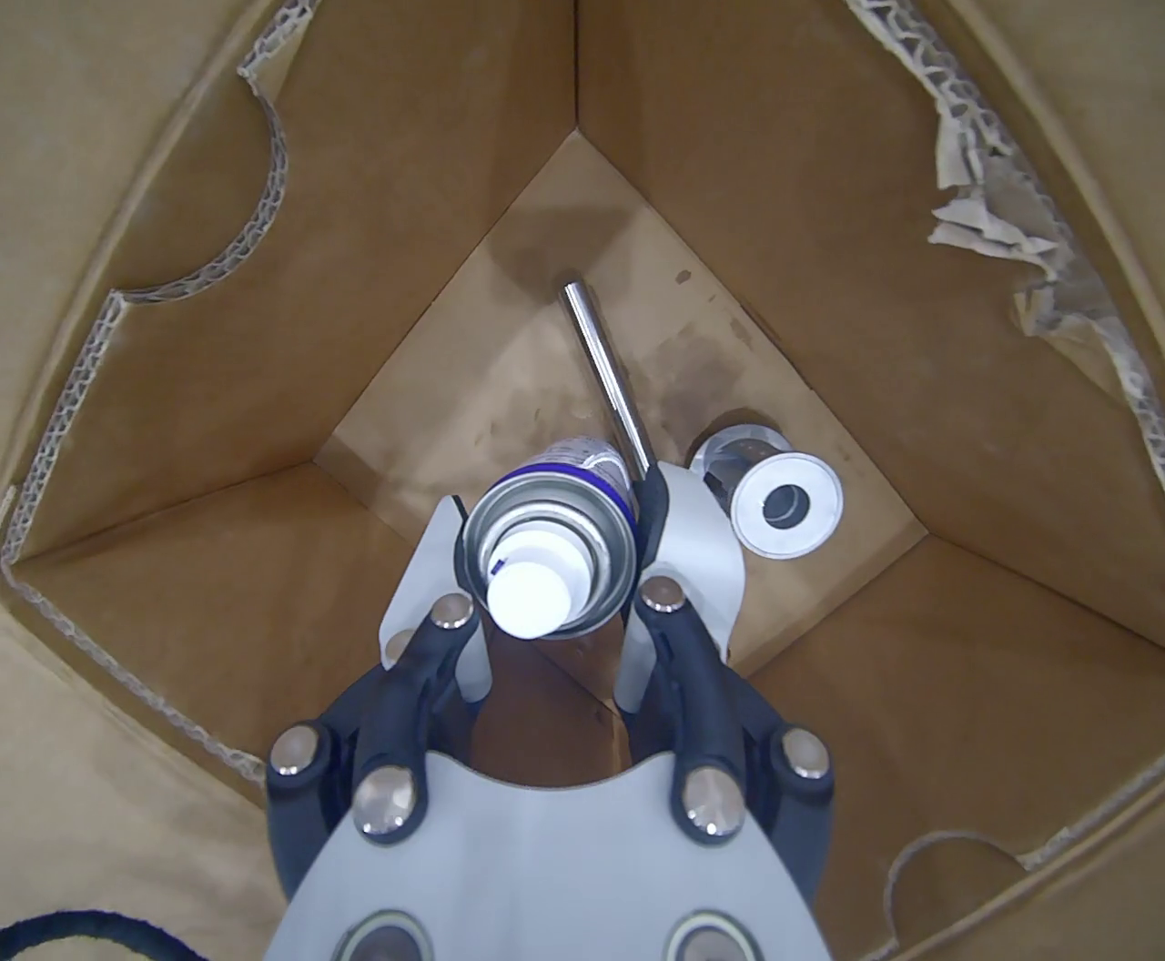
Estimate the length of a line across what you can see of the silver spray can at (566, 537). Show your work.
Physical size ~ 4.1 cm
Endpoints: (463, 542), (634, 535)
Size in pixels = sqrt((634 - 463)**2 + (542 - 535)**2) = 171 px
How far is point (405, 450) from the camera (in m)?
0.246
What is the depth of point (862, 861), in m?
0.172
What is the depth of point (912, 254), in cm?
10.3
